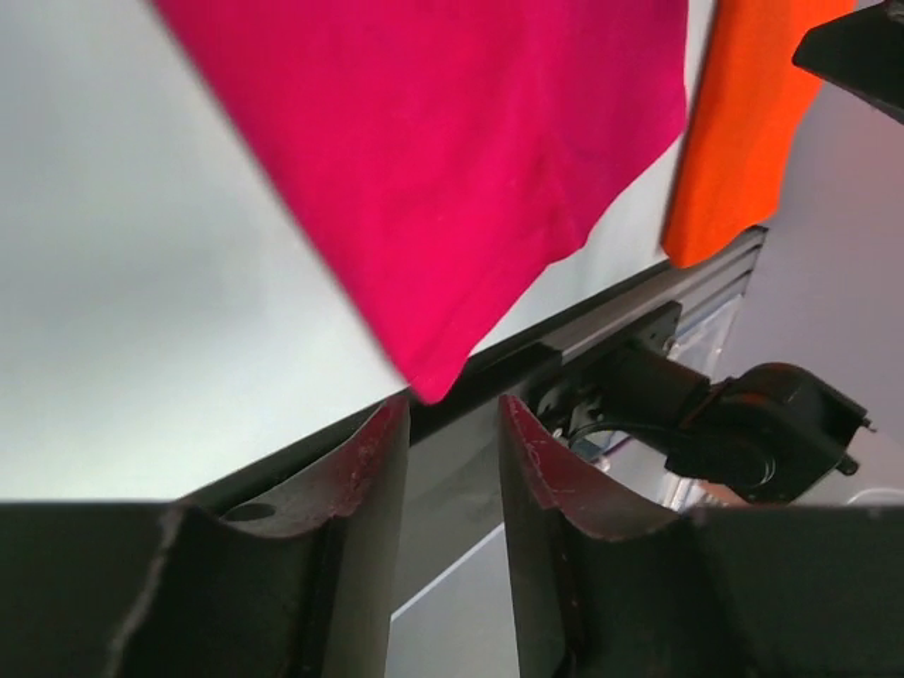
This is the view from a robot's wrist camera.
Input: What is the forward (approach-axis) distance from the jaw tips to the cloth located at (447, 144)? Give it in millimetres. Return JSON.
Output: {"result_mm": 104}
